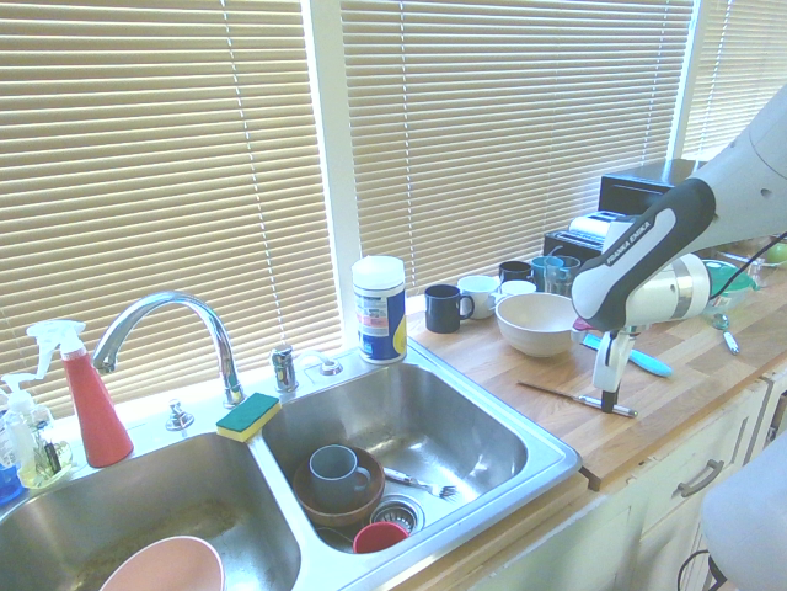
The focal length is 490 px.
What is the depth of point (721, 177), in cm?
47.7
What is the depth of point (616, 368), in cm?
72.8
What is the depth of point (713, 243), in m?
0.504
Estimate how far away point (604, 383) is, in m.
0.744
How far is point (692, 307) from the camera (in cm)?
63.8
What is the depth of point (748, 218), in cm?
46.8
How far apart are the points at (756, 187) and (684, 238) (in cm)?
7.6
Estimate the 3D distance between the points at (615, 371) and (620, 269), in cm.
21.0
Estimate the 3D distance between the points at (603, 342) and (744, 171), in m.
0.341
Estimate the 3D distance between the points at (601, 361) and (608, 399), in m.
0.129
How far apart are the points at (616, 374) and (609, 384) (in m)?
0.020
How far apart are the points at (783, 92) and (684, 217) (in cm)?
12.9
